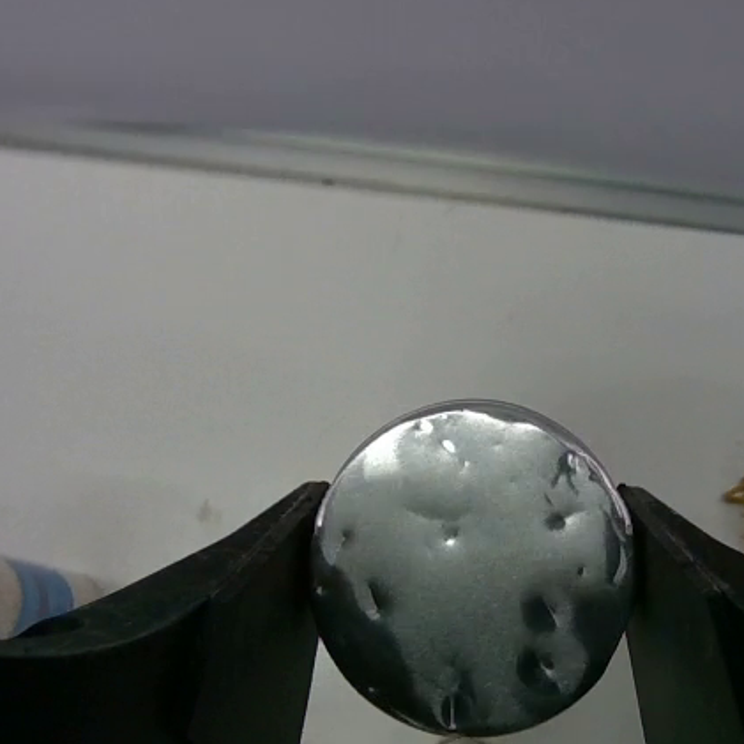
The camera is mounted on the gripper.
the silver lid @ (474, 554) aperture needed: 5.4 centimeters
the silver lid @ (474, 554) camera range: 11.6 centimeters
